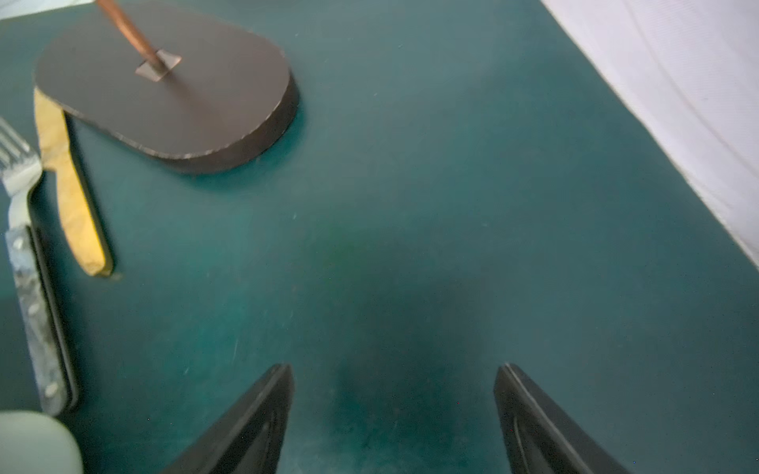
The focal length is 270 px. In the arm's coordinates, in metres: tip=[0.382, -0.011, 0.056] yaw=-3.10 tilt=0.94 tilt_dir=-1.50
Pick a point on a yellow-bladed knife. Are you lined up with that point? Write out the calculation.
Yellow-bladed knife: pixel (70, 196)
Going straight down, the gripper lands at: (397, 384)
Offset right in the picture ≈ -0.222 m
Offset up in the picture ≈ 0.103 m
Picture right, in the arm's axes = (cos(yaw), sin(yaw)) = (cos(-3.10), sin(-3.10)) = (-0.999, -0.042)
Picture up, in the arm's axes = (-sin(yaw), cos(yaw)) = (0.042, -0.999)
Move = offset right × picture right + offset up × picture up = -0.222 × (-0.999, -0.042) + 0.103 × (0.042, -0.999) = (0.226, -0.094) m
Goal = tip + move = (0.382, -0.011) + (0.226, -0.094) = (0.608, -0.105) m
Distance to move = √(0.226² + (-0.094)²) = 0.245 m
Lined up (within 0.02 m)? 0.245 ≥ 0.02, so no
